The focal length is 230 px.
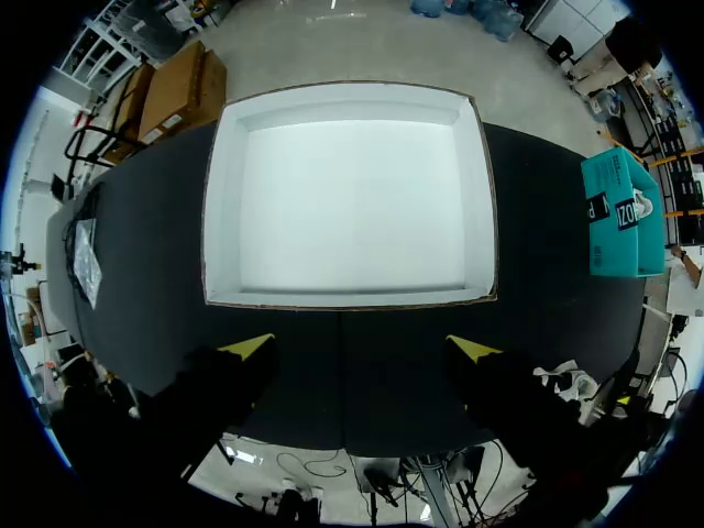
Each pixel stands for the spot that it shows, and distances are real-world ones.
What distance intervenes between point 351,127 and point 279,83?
1272 mm

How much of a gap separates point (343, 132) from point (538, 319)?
1.684 feet

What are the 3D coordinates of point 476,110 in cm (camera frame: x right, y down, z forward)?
(17.5, -21.7, 25.3)

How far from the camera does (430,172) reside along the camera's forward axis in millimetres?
349

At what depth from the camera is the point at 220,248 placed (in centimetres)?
29.6

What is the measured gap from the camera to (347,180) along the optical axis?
35.1 centimetres

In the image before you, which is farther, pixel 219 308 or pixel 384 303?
pixel 219 308

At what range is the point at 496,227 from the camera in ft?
0.827

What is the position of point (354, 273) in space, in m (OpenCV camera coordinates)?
(-0.003, 0.021, 0.354)

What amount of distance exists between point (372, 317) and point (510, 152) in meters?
0.409

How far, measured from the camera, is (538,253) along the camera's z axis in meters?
0.348

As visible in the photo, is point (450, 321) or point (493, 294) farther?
point (450, 321)

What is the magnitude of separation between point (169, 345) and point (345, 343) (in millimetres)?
404

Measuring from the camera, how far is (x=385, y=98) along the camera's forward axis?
0.933ft

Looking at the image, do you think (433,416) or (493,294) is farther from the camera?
(433,416)

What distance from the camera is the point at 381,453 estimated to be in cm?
36.3

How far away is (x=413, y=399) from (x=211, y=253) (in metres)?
0.409

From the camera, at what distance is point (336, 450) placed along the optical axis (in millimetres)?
368

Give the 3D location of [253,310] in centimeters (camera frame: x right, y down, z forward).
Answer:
(-17.5, 8.7, 35.9)

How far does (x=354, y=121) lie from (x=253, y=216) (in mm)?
235

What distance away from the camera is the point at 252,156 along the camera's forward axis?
1.157 feet
